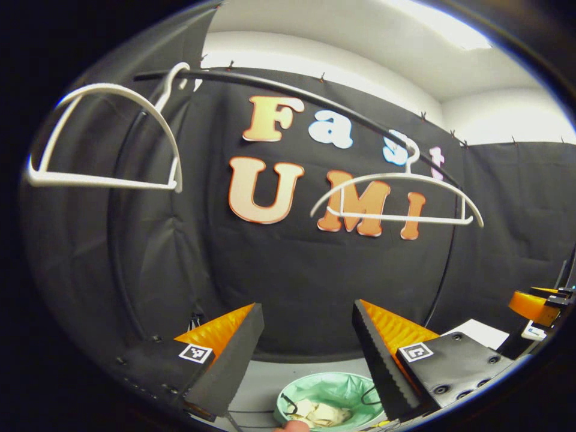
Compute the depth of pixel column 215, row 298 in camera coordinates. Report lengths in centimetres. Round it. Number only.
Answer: 92
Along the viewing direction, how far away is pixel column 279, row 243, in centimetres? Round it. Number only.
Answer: 87
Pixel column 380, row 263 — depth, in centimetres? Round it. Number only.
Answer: 85
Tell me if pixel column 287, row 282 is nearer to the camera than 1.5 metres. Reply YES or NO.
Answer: YES
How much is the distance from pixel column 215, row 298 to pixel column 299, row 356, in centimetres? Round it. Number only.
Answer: 74
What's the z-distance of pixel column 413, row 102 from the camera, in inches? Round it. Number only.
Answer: 49
